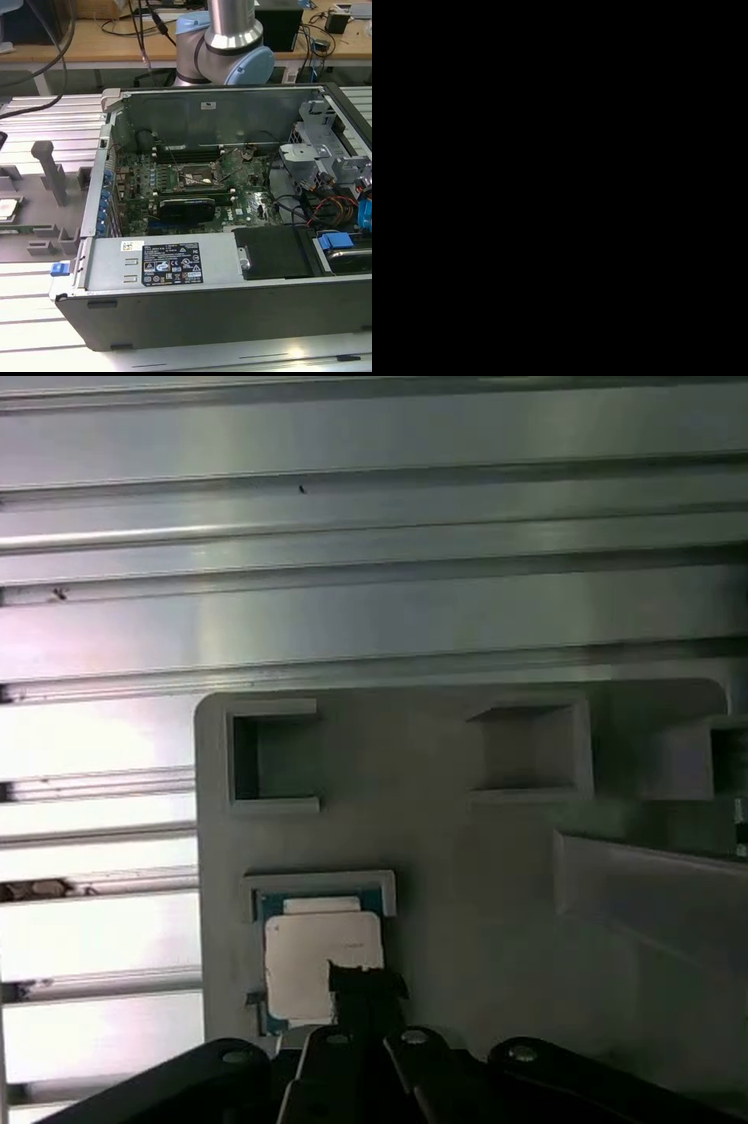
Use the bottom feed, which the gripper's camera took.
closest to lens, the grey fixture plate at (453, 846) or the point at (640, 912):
the point at (640, 912)
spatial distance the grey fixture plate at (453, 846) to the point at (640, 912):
7.3 centimetres
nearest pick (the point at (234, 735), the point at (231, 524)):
the point at (234, 735)
